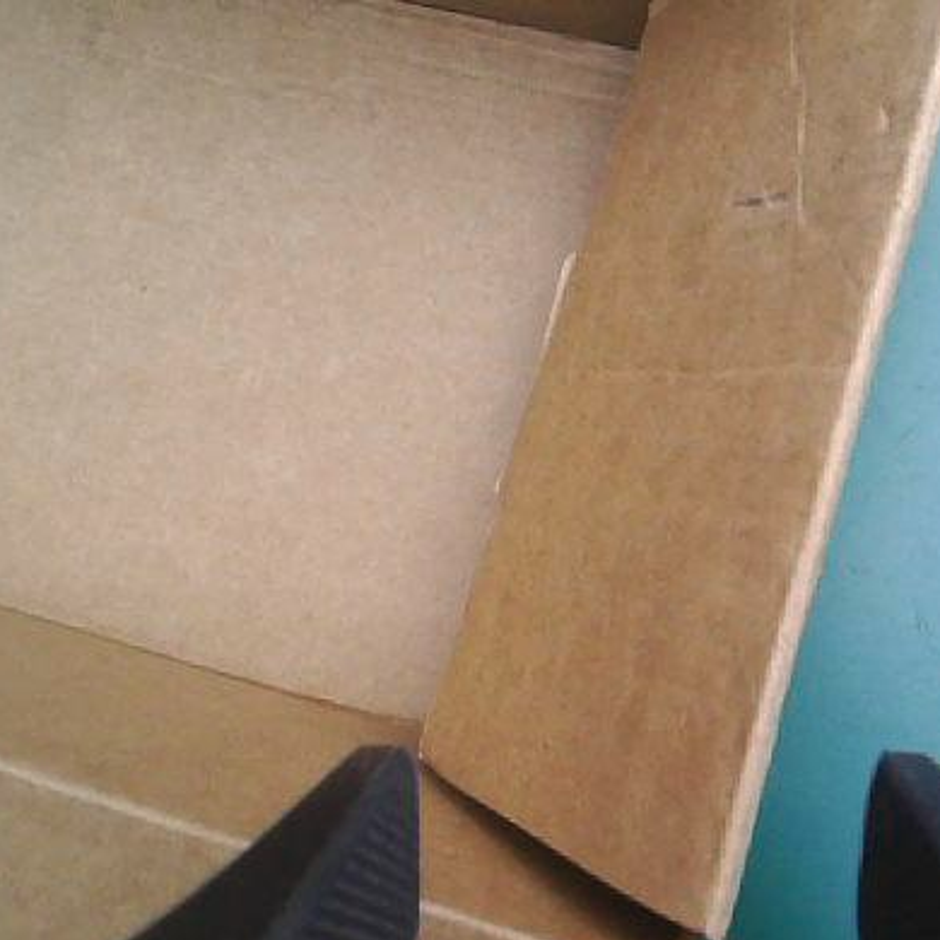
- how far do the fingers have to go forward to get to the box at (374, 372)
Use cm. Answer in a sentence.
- Along the gripper's pointing direction, the box at (374, 372) lies ahead of the fingertips by 19 cm.
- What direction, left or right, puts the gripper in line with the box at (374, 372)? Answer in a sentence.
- The lateral correction needed for the box at (374, 372) is to the left.
